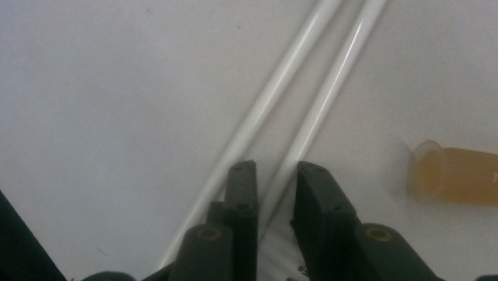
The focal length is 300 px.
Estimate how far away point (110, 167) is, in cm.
11.4
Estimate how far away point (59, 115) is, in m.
0.115
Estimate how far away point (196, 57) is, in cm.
11.2
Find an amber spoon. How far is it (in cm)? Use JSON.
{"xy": [480, 181], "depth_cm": 9.2}
